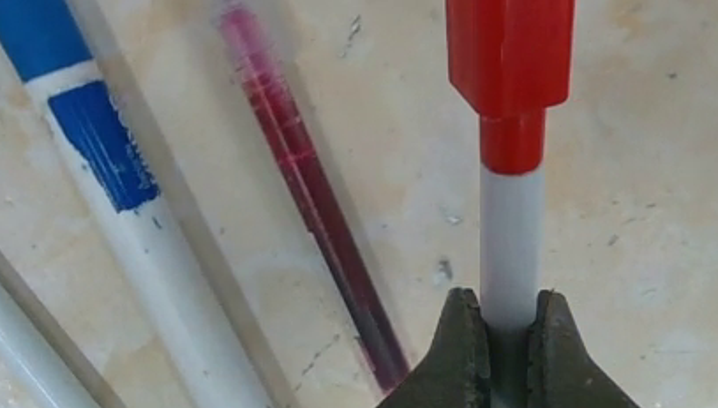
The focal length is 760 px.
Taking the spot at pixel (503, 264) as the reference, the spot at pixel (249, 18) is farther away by 67 millimeters.
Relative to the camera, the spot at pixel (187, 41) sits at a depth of 186 millimeters.
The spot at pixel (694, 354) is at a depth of 214 millimeters.
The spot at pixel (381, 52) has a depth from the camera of 190 millimeters.
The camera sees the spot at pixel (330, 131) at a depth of 193 millimeters.
